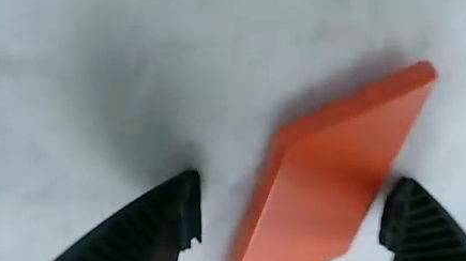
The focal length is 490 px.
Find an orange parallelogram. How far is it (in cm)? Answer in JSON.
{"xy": [330, 180], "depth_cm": 12.9}
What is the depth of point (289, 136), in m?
0.124
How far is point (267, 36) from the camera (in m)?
0.114
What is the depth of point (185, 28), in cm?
11.1
